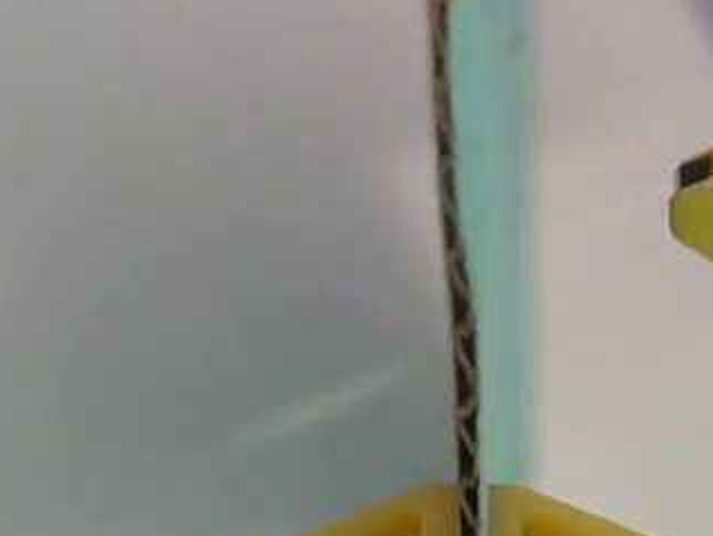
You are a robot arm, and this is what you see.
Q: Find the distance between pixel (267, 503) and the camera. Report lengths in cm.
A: 33 cm
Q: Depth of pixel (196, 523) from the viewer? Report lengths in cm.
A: 31 cm
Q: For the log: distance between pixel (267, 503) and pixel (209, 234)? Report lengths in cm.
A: 11 cm
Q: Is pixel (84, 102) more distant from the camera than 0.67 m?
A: no
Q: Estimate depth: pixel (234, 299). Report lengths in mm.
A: 355 mm
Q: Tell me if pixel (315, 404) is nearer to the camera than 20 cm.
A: no
